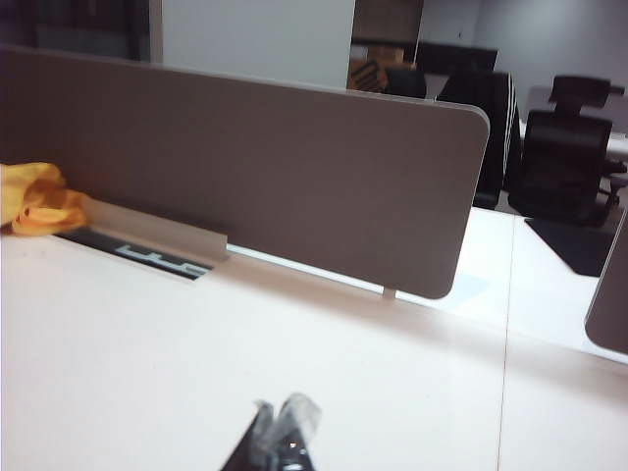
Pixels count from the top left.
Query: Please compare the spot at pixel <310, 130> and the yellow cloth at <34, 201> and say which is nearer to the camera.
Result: spot at pixel <310, 130>
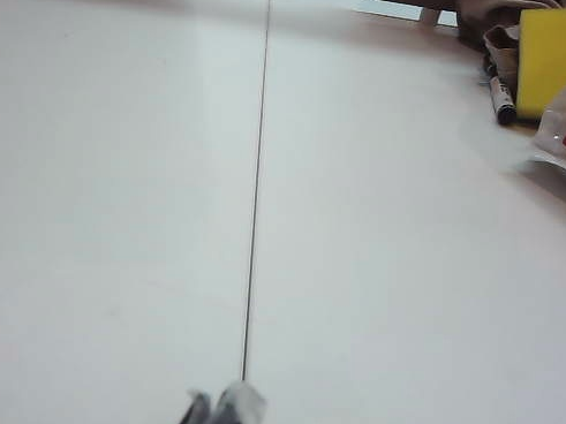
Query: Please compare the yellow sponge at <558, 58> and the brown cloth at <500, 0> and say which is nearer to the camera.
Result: yellow sponge
